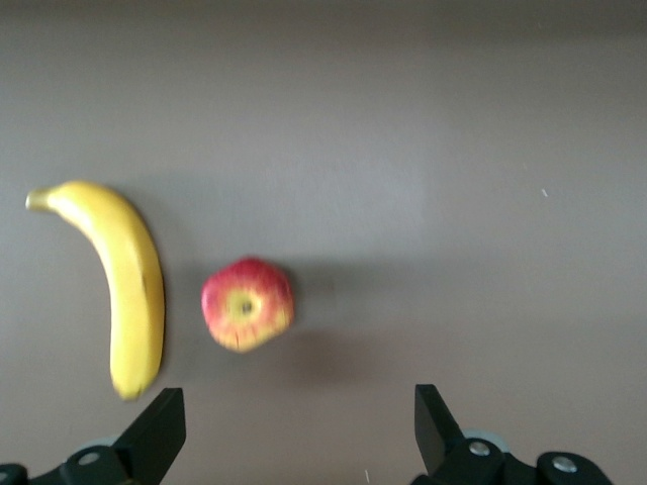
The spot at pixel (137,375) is 27 mm above the table.
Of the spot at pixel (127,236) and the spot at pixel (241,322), the spot at pixel (127,236) is lower.
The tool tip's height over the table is 179 mm.
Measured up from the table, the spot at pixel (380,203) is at 0 mm.
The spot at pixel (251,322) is 56 mm above the table.
